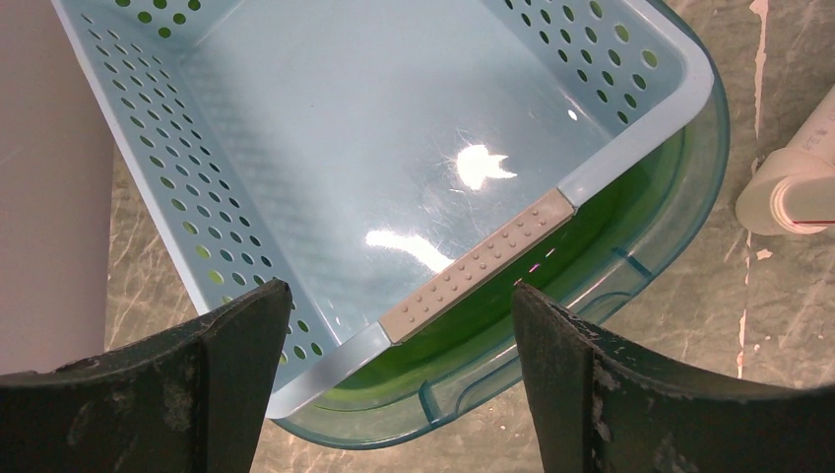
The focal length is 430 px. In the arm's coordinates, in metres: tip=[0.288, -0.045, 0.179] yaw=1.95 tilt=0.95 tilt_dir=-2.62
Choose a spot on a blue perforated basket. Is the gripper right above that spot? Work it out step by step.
Blue perforated basket: pixel (394, 148)
Going straight down, the gripper lands at: (402, 288)
Offset right in the picture ~ -0.028 m
Offset up in the picture ~ 0.078 m
Picture right, in the arm's axes = (cos(yaw), sin(yaw)) = (cos(1.95), sin(1.95)) = (-0.370, 0.929)
Picture up, in the arm's axes = (-sin(yaw), cos(yaw)) = (-0.929, -0.370)
Move = offset right * picture right + offset up * picture up = -0.028 * (-0.370, 0.929) + 0.078 * (-0.929, -0.370) = (-0.062, -0.055) m
Goal = tip + move = (0.288, -0.045) + (-0.062, -0.055) = (0.226, -0.100) m
Length of the move = sqrt((-0.062)**2 + (-0.055)**2) = 0.083 m
Lined up (within 0.02 m)? 0.083 >= 0.02, so no
